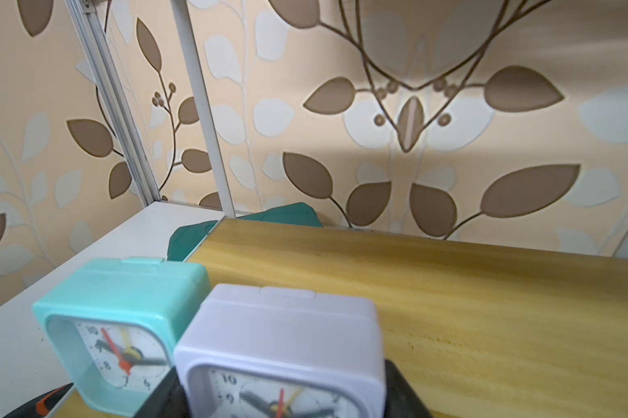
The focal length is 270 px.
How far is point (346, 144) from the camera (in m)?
0.47
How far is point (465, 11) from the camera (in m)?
0.33
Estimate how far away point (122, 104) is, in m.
0.61
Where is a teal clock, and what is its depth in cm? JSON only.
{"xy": [116, 315], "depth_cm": 9.7}
